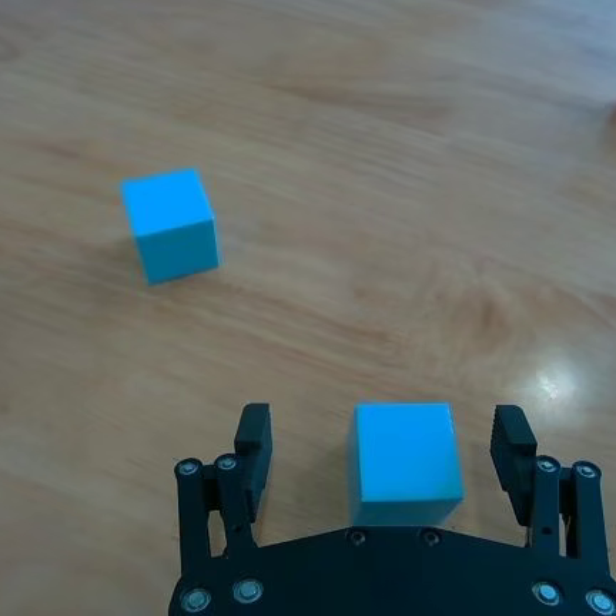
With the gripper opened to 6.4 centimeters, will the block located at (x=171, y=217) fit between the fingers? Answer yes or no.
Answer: yes
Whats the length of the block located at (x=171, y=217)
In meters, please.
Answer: around 0.042 meters
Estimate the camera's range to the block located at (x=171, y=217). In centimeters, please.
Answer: around 21.2 centimeters
